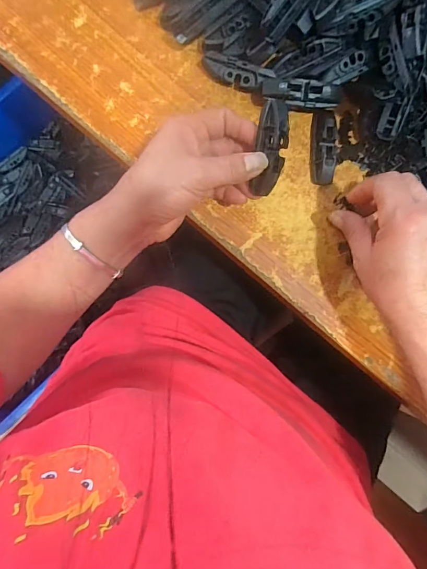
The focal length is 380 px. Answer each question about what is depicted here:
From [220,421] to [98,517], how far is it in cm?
11.0

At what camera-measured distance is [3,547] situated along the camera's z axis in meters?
0.151

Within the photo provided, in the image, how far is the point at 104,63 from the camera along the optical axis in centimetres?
35.9

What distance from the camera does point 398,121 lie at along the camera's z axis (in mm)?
354

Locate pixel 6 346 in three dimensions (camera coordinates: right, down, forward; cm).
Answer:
(-15.5, 4.6, 28.2)

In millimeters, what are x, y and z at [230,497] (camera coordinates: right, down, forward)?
(9, 119, 211)

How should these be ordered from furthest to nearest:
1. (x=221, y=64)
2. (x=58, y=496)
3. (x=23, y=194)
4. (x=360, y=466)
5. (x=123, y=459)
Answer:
(x=23, y=194) > (x=360, y=466) > (x=221, y=64) > (x=123, y=459) > (x=58, y=496)

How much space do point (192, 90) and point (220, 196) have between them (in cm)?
11.3

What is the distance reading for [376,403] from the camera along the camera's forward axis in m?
0.474

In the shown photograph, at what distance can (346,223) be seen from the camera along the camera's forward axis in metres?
0.331

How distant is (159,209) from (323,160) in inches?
6.89

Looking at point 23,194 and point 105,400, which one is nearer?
point 105,400

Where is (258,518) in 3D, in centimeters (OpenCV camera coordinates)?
(2.4, 12.8, 20.6)

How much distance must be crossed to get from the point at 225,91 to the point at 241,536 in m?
0.364

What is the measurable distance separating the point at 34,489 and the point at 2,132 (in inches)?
27.81

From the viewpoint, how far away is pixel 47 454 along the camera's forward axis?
204mm

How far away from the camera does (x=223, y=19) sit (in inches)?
13.84

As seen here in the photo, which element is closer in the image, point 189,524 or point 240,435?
point 189,524

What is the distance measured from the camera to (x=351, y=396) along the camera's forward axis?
1.593 feet

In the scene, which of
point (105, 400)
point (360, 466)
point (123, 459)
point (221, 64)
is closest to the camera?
point (123, 459)

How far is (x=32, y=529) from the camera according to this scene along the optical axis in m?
0.161

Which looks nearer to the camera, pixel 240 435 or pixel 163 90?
pixel 240 435

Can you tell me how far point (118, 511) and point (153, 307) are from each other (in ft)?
0.921
